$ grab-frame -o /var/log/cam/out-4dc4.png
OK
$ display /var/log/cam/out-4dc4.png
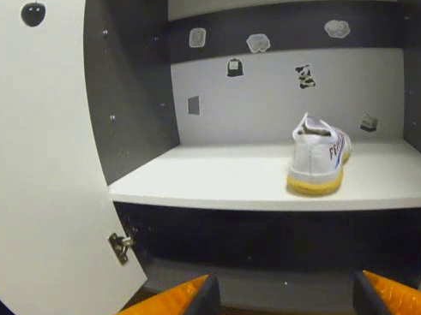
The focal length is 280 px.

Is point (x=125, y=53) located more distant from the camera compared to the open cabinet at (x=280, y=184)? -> Yes.
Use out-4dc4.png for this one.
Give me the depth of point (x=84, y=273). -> 33.1 centimetres.
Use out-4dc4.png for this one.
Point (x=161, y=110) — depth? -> 57.4 centimetres.
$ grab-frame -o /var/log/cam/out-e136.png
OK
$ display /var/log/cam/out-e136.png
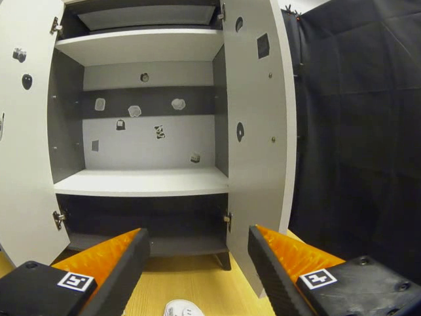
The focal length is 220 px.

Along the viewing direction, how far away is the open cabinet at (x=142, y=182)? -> 55.0 centimetres.
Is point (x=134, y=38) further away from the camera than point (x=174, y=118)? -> No.
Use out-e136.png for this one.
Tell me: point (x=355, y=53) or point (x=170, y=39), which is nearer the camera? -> Point (x=170, y=39).
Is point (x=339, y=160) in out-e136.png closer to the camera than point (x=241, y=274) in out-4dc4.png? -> No.
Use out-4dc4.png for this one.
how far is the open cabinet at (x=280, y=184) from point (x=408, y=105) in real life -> 31.5 centimetres.
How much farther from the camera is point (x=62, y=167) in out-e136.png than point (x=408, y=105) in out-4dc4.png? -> 11.3 centimetres.
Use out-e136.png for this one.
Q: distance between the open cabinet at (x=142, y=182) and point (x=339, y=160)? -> 90.1 centimetres.
